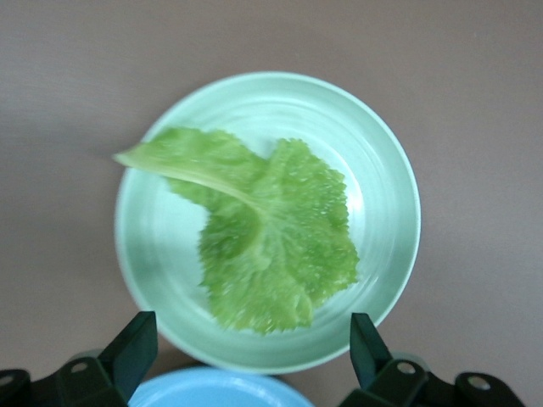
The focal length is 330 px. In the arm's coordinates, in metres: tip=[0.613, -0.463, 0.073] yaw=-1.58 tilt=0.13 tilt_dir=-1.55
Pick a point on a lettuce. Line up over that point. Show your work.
Lettuce: pixel (277, 252)
Spot straight below the gripper: (248, 297)
Error right in the image ~ 0.020 m
Error up in the image ~ 0.027 m
Image right, in the arm's axes = (cos(yaw), sin(yaw)) = (cos(-1.58), sin(-1.58)) = (-0.009, -1.000)
Image up, in the arm's axes = (-sin(yaw), cos(yaw)) = (1.000, -0.009)
Move = error right * image right + error up * image up = 0.020 * (-0.009, -1.000) + 0.027 * (1.000, -0.009) = (0.027, -0.020) m
Goal = tip + move = (0.613, -0.463) + (0.027, -0.020) = (0.640, -0.483) m
Distance to move = sqrt(0.027**2 + (-0.020)**2) = 0.034 m
Lined up already (within 0.02 m)? 0.034 >= 0.02, so no
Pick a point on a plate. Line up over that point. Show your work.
Plate: pixel (265, 108)
Spot straight below the gripper: (248, 297)
Error right in the image ~ 0.015 m
Error up in the image ~ 0.123 m
Image right, in the arm's axes = (cos(yaw), sin(yaw)) = (cos(-1.58), sin(-1.58)) = (-0.009, -1.000)
Image up, in the arm's axes = (-sin(yaw), cos(yaw)) = (1.000, -0.009)
Move = error right * image right + error up * image up = 0.015 * (-0.009, -1.000) + 0.123 * (1.000, -0.009) = (0.123, -0.016) m
Goal = tip + move = (0.613, -0.463) + (0.123, -0.016) = (0.736, -0.479) m
Distance to move = sqrt(0.123**2 + (-0.016)**2) = 0.124 m
Lined up already (within 0.02 m)? 0.124 >= 0.02, so no
